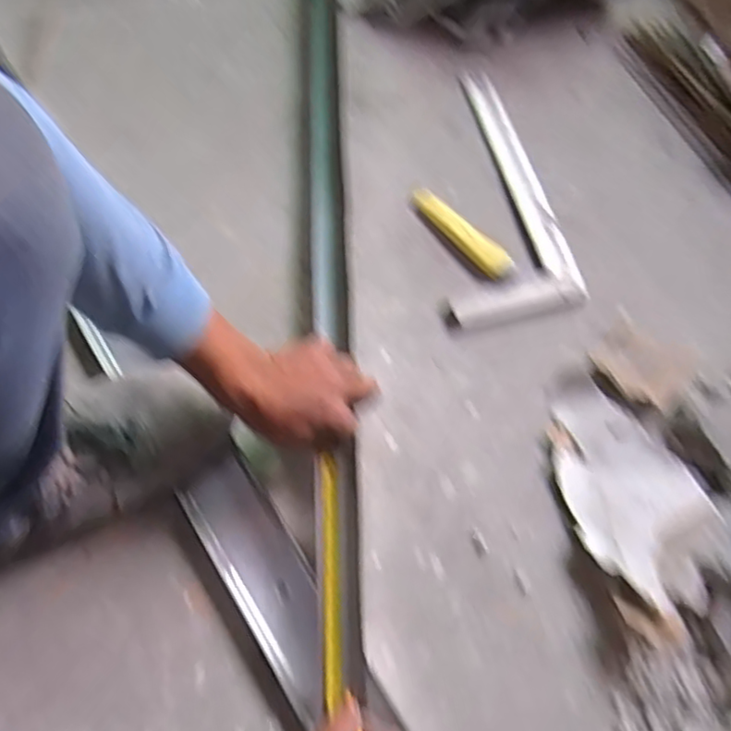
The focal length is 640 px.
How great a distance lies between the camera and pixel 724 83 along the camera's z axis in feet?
2.873

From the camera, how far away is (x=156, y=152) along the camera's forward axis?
0.819m

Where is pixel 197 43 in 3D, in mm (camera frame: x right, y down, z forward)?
(-232, -444, 871)

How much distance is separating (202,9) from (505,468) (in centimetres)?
74.4

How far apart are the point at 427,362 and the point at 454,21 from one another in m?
0.503

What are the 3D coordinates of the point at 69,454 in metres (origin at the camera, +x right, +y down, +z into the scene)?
(-0.256, 0.077, 0.552)

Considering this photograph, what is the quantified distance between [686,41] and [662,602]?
0.771 m

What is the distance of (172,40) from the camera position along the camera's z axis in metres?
0.871

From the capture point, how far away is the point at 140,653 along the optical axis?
606mm

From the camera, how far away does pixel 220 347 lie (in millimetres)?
552

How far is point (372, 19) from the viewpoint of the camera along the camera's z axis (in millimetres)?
889

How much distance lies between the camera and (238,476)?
67.2 cm

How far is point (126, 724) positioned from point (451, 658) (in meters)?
0.302

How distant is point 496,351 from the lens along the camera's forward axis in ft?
2.393

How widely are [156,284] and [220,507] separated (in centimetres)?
28.3

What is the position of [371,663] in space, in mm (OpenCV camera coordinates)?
(6, 279, 603)

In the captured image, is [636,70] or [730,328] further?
[636,70]

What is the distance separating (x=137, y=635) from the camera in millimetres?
612

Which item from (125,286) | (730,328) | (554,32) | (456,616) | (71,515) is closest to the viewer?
(125,286)

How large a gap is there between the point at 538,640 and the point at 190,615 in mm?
336

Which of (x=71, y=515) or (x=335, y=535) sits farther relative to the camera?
(x=335, y=535)

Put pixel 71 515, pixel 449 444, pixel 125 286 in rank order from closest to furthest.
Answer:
pixel 125 286 < pixel 71 515 < pixel 449 444

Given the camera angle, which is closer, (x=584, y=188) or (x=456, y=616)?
(x=456, y=616)
